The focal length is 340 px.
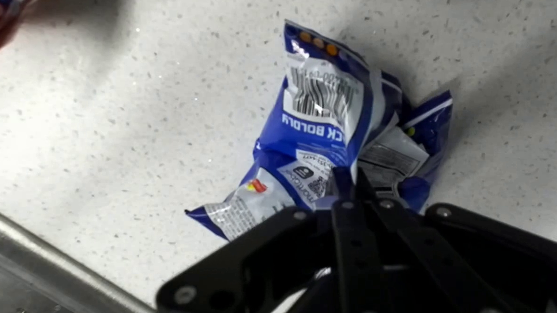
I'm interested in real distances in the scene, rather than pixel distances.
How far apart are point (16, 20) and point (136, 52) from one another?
0.189ft

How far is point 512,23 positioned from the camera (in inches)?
6.98

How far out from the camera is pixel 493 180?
21.5 cm

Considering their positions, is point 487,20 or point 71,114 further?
point 71,114

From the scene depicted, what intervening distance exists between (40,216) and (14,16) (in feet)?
0.482

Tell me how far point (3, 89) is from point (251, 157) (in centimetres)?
14.5

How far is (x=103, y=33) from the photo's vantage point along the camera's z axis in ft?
0.604

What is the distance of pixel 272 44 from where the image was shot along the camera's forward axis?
0.606ft

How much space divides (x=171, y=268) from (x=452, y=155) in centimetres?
20.4

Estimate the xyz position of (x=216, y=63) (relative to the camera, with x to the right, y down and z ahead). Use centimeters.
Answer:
(-3.4, -5.1, 18.9)

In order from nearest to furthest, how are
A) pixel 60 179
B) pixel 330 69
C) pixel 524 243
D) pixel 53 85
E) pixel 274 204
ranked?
pixel 524 243 < pixel 330 69 < pixel 274 204 < pixel 53 85 < pixel 60 179

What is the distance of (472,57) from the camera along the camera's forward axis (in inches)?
7.27

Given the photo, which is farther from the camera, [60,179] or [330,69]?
[60,179]

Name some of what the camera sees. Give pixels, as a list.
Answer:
- blue bag (310, 133)

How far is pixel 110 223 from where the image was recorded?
0.234 meters

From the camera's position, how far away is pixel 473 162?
0.210 meters

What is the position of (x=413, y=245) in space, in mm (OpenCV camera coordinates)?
(37, 25, 94)

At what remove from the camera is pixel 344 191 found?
138 mm
